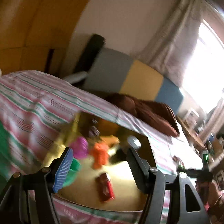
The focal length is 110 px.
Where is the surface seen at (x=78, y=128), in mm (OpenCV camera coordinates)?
(-111, 54, 334)

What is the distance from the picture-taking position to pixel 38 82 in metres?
0.463

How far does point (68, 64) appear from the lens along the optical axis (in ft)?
4.232

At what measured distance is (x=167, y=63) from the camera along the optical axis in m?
0.997

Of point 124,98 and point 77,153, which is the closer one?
point 77,153

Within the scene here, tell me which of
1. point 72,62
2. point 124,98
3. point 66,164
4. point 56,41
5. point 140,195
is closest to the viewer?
point 66,164

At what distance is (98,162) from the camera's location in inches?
10.14

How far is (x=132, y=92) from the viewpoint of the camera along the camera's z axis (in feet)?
3.562

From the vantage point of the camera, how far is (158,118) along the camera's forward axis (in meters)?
0.621

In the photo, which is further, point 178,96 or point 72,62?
point 72,62

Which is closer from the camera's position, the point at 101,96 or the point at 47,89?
the point at 47,89

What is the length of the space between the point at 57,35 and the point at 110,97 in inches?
36.93

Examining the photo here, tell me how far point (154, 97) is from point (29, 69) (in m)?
1.306

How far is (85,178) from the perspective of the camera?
0.206 meters

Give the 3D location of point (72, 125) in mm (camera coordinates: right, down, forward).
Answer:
(-118, 38, 299)

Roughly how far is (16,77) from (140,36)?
133.1 centimetres

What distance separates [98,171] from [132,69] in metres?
1.022

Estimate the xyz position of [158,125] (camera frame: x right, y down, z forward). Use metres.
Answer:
(0.287, 0.081, 0.612)

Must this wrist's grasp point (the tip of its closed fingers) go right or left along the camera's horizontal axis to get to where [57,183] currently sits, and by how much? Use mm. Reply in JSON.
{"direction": "left", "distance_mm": 24}

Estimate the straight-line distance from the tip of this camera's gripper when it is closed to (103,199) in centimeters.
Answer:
15.8

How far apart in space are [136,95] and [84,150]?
0.950 metres

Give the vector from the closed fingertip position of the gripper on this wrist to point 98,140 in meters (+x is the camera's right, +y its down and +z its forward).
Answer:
(-0.028, 0.046, 0.204)

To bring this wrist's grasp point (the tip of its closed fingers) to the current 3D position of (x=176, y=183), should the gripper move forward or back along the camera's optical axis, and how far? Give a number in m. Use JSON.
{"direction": "back", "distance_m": 0.069}

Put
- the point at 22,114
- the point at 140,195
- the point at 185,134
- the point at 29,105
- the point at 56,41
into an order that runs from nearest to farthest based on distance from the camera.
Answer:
the point at 140,195 → the point at 22,114 → the point at 29,105 → the point at 56,41 → the point at 185,134

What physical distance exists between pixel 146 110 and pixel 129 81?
1.656ft

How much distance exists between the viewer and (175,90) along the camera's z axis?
107.7 cm

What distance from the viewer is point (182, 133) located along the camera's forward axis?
823mm
